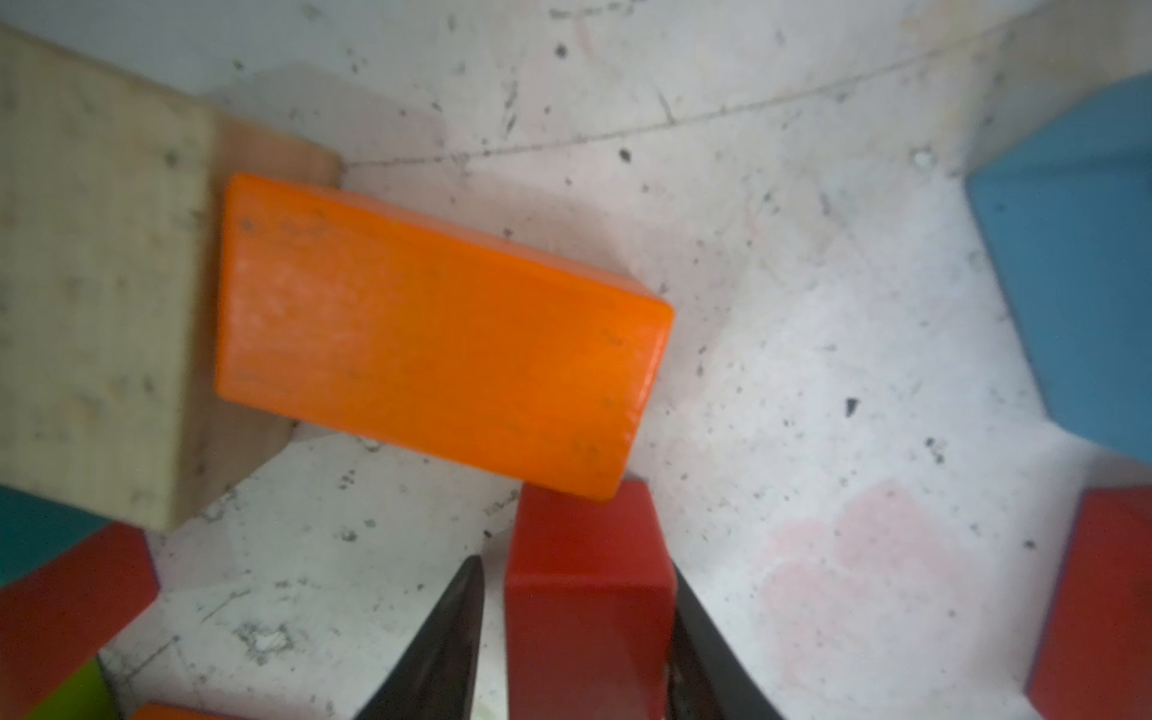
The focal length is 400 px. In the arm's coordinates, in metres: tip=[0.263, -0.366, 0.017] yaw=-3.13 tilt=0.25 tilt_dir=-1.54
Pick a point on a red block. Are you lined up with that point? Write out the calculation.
Red block: pixel (587, 598)
Where the gripper would land: (568, 580)
Gap right in the image ~ 0.003 m
Gap up in the image ~ 0.019 m, ignoring height (the point only appears below the landing spot because of the viewpoint)
Image right, in the arm's axes = (cos(yaw), sin(yaw)) = (cos(-3.13), sin(-3.13)) = (-1.000, -0.012)
Image up, in the arm's axes = (-sin(yaw), cos(yaw)) = (0.012, -1.000)
Move = gap right * image right + gap up * image up = 0.003 * (-1.000, -0.012) + 0.019 * (0.012, -1.000) = (-0.003, -0.019) m
Target = tip + move = (0.263, -0.366) + (-0.003, -0.019) = (0.260, -0.385) m
Length of the move = sqrt((-0.003)**2 + (-0.019)**2) = 0.019 m
Lined up (within 0.02 m)? 0.019 < 0.02, so yes
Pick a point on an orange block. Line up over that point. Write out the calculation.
Orange block: pixel (435, 337)
Where the gripper would land: (568, 580)
Gap right in the image ~ -0.017 m
Gap up in the image ~ 0.059 m
Image right, in the arm's axes = (cos(yaw), sin(yaw)) = (cos(-3.13), sin(-3.13)) = (-1.000, -0.012)
Image up, in the arm's axes = (-sin(yaw), cos(yaw)) = (0.012, -1.000)
Move = gap right * image right + gap up * image up = -0.017 * (-1.000, -0.012) + 0.059 * (0.012, -1.000) = (0.018, -0.059) m
Target = tip + move = (0.263, -0.366) + (0.018, -0.059) = (0.281, -0.425) m
Length of the move = sqrt(0.018**2 + (-0.059)**2) = 0.062 m
Lined up before the move (within 0.02 m)? 0.062 >= 0.02, so no
